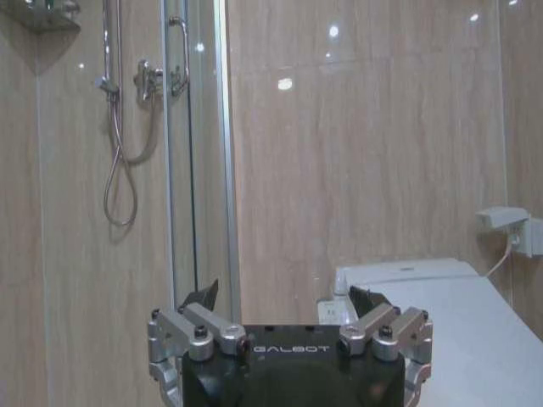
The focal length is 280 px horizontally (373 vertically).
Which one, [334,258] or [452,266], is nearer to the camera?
[452,266]

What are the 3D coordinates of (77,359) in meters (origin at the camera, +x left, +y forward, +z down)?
(0.797, 1.133, 0.464)

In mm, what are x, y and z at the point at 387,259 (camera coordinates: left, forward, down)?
(-438, 1047, 145)

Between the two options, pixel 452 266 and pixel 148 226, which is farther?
pixel 148 226

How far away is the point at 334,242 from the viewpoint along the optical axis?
3.501ft

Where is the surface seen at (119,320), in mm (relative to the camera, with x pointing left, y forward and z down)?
(627, 1133, 345)

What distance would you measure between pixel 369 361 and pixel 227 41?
1195 mm

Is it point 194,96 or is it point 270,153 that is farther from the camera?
point 270,153

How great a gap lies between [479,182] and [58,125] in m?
1.729

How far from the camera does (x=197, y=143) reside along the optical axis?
812mm

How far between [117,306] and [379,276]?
3.349ft

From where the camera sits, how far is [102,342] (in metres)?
1.131

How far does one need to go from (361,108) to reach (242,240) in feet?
2.023

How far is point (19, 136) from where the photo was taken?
112.6cm

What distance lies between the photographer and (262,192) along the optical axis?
110.6 centimetres

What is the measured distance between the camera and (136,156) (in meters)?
1.168

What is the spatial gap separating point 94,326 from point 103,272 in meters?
0.168

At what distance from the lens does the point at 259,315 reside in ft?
3.498

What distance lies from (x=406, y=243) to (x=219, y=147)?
772mm

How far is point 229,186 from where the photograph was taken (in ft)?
3.583

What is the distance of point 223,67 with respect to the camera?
43.99 inches
